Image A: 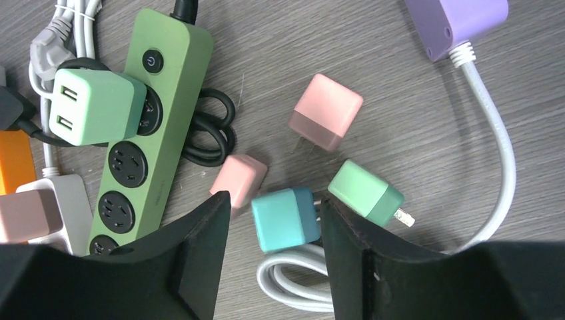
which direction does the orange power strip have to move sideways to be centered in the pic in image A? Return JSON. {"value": "right"}
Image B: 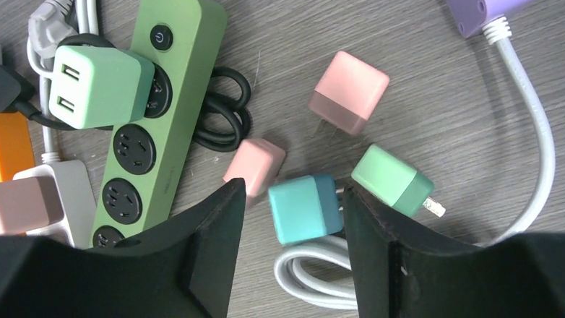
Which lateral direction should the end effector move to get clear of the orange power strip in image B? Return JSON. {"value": "right"}
